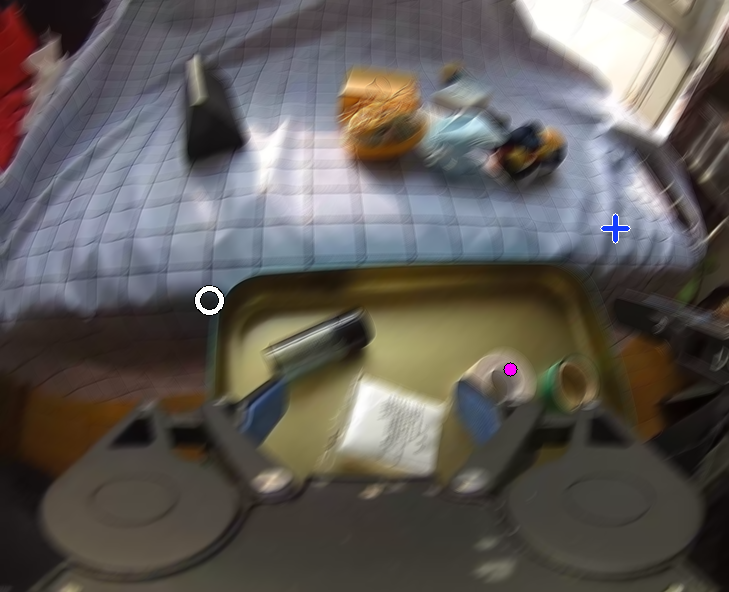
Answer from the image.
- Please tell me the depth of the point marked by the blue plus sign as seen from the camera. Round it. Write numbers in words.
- Thirty-two centimetres
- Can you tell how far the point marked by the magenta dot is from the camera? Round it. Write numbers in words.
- Twenty-two centimetres
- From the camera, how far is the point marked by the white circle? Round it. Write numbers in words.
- Twenty-four centimetres
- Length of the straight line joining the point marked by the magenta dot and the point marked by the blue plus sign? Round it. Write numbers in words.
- Twenty-five centimetres
